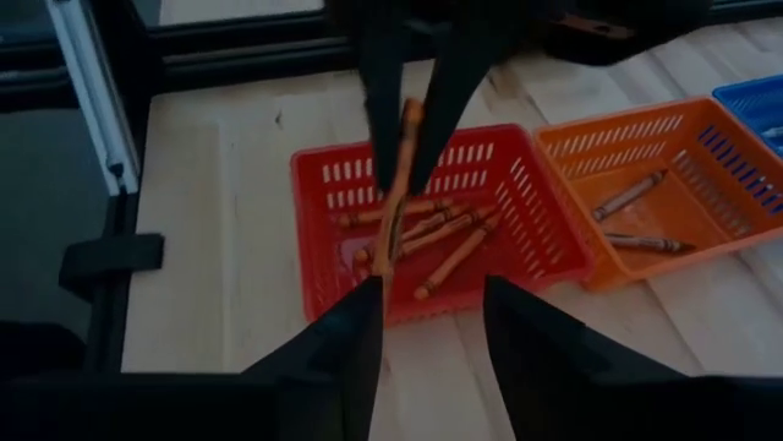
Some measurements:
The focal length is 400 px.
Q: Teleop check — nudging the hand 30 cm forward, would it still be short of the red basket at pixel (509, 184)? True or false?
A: false
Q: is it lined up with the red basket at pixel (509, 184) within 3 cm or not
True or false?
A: false
